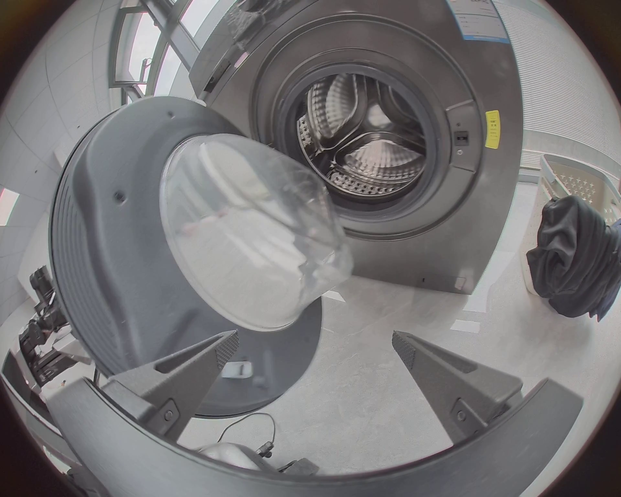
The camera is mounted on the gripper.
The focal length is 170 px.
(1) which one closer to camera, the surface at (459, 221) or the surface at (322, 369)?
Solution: surface at (459, 221)
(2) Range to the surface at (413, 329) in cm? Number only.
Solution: 42.1
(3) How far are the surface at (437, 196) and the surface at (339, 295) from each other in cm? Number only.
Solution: 48.6
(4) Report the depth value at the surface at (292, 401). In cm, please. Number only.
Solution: 43.0
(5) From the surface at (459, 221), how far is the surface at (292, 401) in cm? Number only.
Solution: 66.7
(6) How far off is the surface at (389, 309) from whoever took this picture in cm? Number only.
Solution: 50.2
